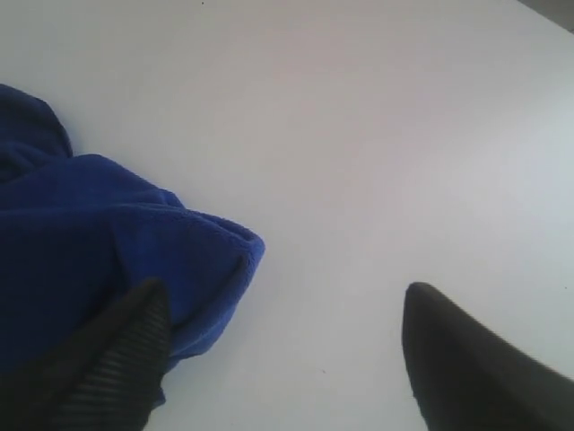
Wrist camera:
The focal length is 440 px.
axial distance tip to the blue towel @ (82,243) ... 16 centimetres.
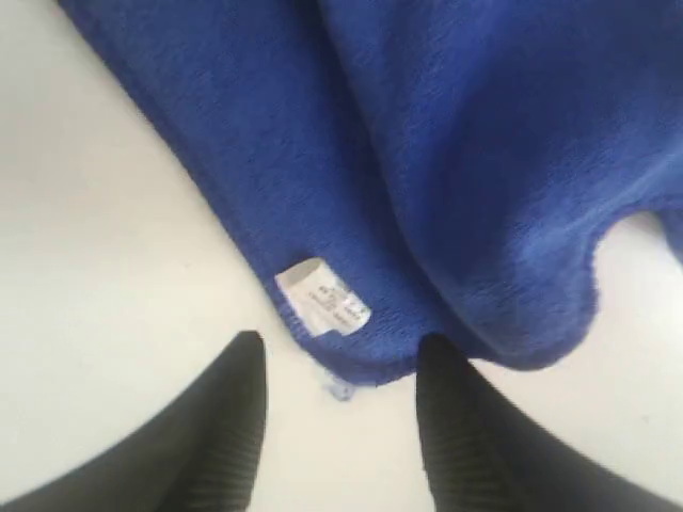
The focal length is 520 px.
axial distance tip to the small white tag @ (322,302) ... 4 centimetres.
